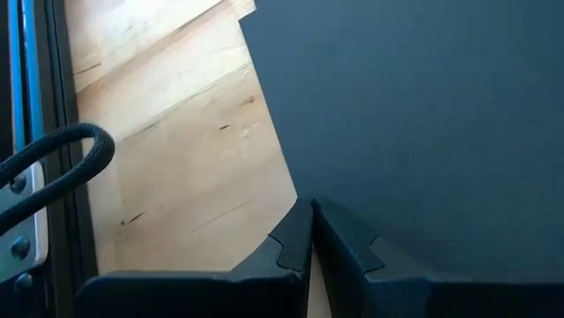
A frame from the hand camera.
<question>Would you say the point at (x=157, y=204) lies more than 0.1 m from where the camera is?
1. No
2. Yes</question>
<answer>2. Yes</answer>
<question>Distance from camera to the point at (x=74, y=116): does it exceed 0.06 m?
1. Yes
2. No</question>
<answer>1. Yes</answer>
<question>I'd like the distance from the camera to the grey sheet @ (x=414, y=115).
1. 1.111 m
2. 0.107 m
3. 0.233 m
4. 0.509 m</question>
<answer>2. 0.107 m</answer>
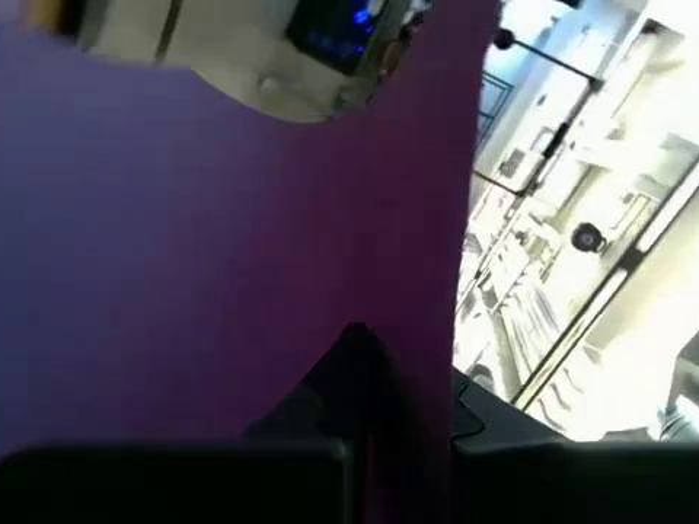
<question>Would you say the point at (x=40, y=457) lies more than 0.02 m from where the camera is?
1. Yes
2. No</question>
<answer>1. Yes</answer>
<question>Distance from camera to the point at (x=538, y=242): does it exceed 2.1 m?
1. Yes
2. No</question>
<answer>1. Yes</answer>
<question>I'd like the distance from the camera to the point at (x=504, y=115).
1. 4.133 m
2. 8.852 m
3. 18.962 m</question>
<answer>1. 4.133 m</answer>
